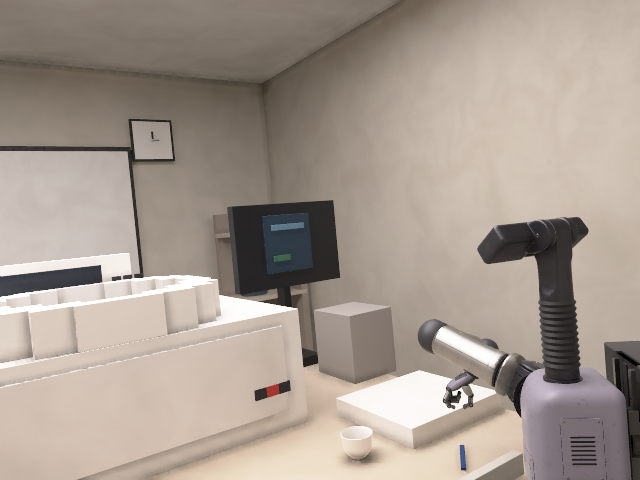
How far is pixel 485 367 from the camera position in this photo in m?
1.173

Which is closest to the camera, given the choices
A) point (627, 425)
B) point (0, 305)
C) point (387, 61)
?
point (627, 425)

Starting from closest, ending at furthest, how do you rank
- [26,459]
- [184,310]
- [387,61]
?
[26,459]
[184,310]
[387,61]

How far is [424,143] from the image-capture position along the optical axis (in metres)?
3.521

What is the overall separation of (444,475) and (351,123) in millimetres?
3155

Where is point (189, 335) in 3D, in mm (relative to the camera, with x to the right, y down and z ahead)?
(-439, 321, 1703)

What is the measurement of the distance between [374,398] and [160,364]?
814 millimetres

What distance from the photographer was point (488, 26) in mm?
3015

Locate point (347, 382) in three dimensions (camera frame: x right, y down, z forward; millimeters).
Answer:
(130, 671, 2383)

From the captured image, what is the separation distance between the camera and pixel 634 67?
2.388 meters

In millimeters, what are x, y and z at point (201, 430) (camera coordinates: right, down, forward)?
(-401, 644, 1711)

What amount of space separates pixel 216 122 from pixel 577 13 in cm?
338.8

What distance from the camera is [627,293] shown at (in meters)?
2.510

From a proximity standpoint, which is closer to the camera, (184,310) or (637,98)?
(184,310)

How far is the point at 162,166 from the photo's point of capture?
4.718 metres

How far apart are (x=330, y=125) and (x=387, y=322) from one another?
2.398 meters

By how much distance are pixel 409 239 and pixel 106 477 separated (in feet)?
8.699

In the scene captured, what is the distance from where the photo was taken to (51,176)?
4.141 metres

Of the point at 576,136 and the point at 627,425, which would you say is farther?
the point at 576,136

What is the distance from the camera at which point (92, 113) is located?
14.389ft

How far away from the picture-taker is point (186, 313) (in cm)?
171.5

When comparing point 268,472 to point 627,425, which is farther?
point 268,472

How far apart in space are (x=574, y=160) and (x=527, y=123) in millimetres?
355
